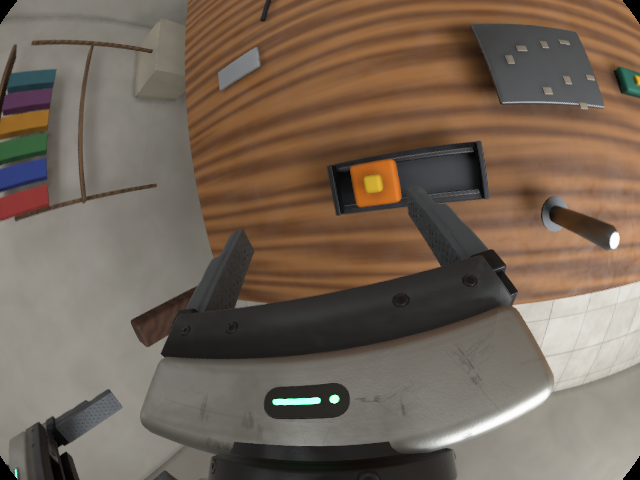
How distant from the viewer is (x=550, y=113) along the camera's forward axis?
0.196 m

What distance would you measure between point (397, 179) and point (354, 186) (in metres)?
0.057

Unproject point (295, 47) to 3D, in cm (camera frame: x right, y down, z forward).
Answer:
(-4.8, -38.0, 34.8)

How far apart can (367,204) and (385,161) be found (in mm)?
60

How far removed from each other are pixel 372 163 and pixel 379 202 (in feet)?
0.165

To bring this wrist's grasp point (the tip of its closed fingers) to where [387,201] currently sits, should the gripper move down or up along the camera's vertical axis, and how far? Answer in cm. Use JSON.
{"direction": "up", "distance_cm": 3.6}

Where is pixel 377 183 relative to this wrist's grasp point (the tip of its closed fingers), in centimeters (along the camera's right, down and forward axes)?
(6.6, -5.6, 11.7)

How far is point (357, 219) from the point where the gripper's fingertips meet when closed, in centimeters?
25.2

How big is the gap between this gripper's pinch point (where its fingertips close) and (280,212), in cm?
32.4

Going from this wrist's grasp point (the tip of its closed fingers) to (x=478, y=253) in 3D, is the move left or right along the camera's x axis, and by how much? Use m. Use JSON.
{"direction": "right", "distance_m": 0.057}

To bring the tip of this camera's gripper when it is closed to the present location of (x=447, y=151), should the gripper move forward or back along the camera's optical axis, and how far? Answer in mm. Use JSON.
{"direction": "forward", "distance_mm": 106}

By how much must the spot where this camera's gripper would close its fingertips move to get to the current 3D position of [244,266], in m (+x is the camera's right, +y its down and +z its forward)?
(-0.052, 0.030, -0.008)

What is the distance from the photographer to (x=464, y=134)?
0.919 feet

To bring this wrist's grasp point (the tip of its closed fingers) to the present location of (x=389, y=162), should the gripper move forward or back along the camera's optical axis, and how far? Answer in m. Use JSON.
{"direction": "forward", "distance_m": 0.114}

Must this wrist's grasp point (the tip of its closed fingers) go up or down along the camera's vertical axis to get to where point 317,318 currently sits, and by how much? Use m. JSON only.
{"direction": "down", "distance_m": 0.034}

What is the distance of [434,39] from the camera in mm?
246

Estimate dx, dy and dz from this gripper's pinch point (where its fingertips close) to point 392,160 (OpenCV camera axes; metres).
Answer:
(0.086, -0.086, 0.115)

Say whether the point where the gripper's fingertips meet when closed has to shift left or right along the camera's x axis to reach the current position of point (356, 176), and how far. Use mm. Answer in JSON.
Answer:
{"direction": "right", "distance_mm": 44}

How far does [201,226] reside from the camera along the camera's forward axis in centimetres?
159.9

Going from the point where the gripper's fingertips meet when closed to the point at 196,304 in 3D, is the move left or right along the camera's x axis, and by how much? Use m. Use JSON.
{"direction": "left", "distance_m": 0.063}
